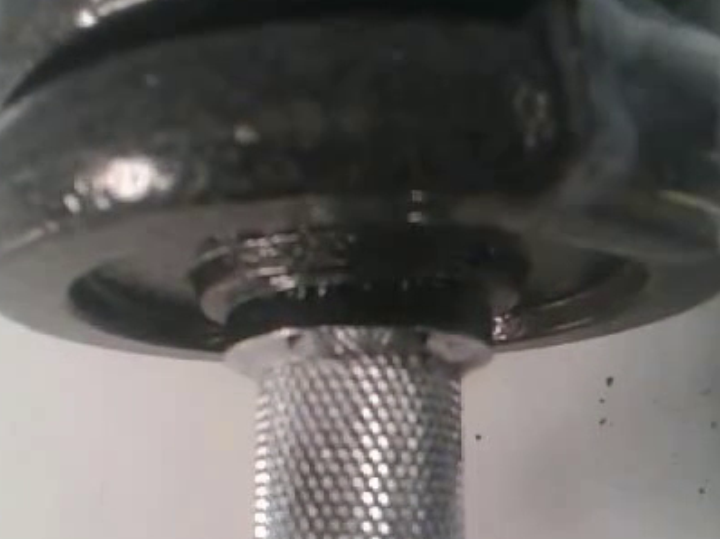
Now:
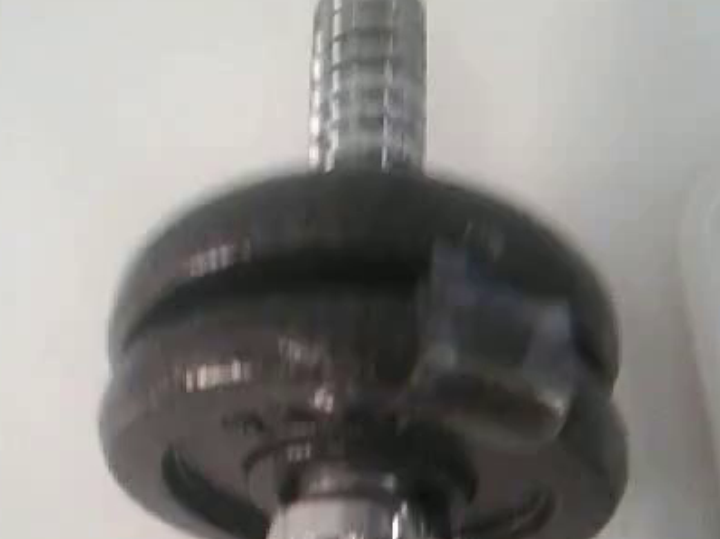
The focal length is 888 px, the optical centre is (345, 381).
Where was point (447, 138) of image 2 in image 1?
out of view
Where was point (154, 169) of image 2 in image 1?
out of view
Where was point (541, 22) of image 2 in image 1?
out of view
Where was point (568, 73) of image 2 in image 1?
out of view
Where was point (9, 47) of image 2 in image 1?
out of view
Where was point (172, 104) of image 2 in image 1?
out of view
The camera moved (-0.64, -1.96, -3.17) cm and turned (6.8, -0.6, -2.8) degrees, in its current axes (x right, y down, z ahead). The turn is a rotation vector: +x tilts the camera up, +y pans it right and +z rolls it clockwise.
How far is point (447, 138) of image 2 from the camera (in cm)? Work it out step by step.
In image 1: out of view, so can't triangulate
Depth ≈ 23.3 cm
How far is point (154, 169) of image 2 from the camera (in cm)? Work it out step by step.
In image 1: out of view, so can't triangulate
Depth ≈ 23.8 cm
